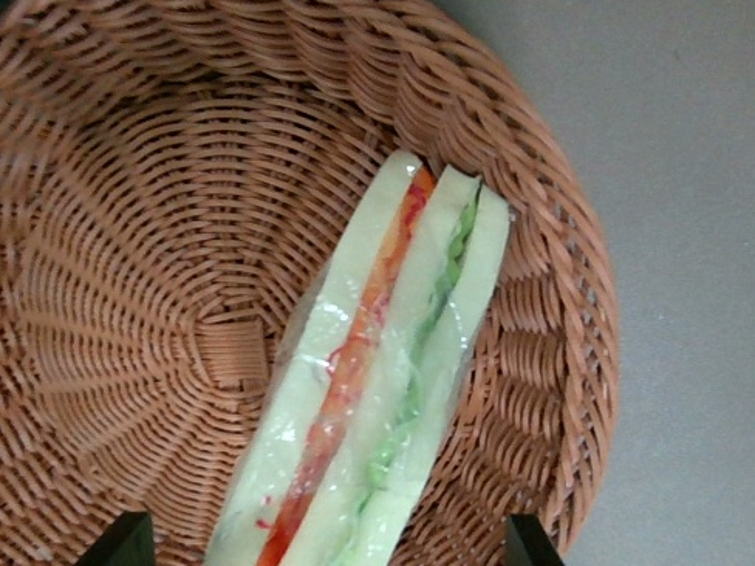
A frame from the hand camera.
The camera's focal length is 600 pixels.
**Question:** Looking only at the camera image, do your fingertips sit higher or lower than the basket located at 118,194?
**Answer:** lower

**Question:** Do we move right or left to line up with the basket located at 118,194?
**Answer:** left

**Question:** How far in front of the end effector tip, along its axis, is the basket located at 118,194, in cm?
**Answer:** ~10.3 centimetres

